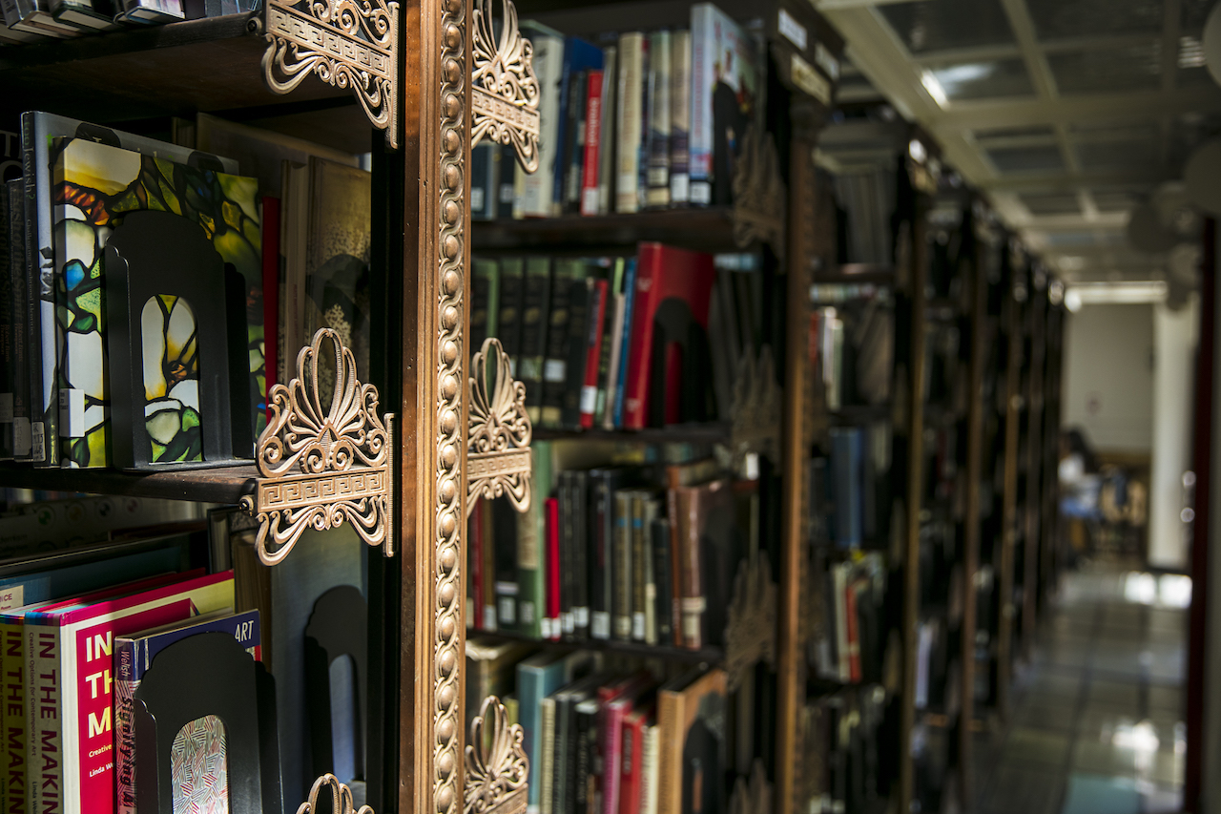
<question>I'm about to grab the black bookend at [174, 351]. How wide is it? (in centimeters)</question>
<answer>12</answer>
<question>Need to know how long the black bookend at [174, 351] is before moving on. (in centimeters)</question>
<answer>23</answer>
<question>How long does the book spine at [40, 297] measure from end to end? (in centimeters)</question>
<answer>31</answer>
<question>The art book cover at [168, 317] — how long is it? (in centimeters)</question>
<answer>27</answer>
